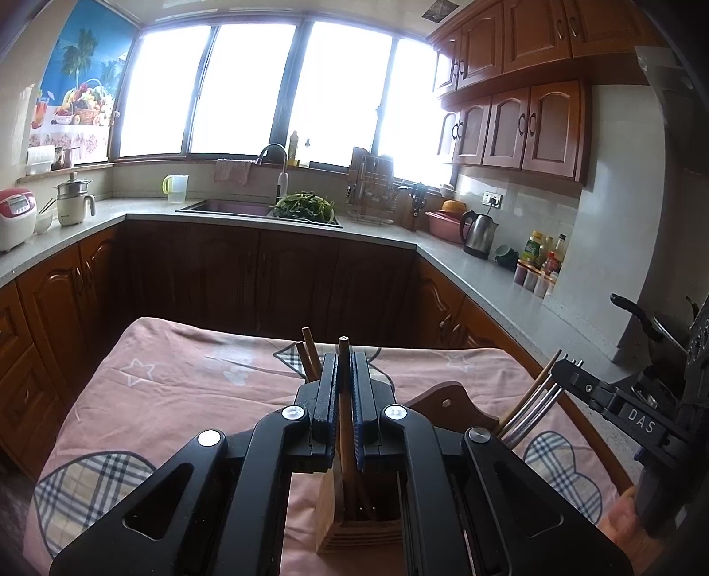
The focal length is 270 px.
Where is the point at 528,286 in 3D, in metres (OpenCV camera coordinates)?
(0.755, -0.020, 0.919)

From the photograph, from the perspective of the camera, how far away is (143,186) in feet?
4.596

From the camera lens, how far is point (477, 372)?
18.61 inches

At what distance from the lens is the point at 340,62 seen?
1.419 metres

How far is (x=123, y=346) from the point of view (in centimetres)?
34.1

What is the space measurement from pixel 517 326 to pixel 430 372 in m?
0.313

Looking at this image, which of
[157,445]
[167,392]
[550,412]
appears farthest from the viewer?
[550,412]

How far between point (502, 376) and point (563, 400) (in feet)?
0.551

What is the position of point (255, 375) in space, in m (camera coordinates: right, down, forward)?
(-0.127, 0.126, 0.378)

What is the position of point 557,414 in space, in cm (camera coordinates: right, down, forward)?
(40.5, 23.2, 35.3)

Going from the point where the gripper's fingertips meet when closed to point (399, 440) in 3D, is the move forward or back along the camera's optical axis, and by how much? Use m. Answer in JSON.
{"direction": "back", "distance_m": 0.060}

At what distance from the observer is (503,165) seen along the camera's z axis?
37.88 inches

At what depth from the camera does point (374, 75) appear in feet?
4.872

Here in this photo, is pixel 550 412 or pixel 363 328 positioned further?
pixel 363 328

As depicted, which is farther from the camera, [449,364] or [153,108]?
[153,108]

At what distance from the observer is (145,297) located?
3.791 ft

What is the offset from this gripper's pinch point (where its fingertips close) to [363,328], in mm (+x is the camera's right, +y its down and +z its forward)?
(111, 156, 1249)

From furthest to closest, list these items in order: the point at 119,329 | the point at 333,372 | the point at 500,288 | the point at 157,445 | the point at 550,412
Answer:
the point at 119,329, the point at 500,288, the point at 550,412, the point at 157,445, the point at 333,372

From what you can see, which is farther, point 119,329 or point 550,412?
point 119,329

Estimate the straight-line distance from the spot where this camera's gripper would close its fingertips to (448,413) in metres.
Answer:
0.100

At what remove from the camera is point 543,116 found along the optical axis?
691 mm

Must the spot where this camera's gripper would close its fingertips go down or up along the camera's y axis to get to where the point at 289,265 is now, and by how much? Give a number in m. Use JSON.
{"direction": "up", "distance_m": 0.150}

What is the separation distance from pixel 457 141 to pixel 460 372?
4.588 ft

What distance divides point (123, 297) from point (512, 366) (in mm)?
1581

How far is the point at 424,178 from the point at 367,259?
3.331ft

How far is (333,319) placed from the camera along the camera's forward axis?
1.348 meters

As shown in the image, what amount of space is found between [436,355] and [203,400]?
1.394 ft
